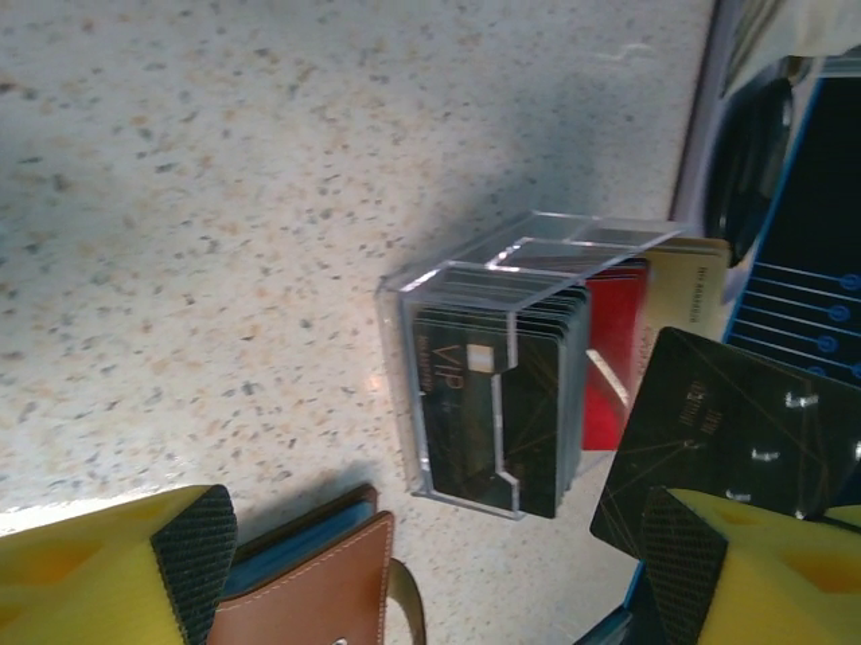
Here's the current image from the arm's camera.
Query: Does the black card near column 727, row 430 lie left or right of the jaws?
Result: right
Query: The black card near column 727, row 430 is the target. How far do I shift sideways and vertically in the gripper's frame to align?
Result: right by 8.4 centimeters, then down by 2.4 centimeters
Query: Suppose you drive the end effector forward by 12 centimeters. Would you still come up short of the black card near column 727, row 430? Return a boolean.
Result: false
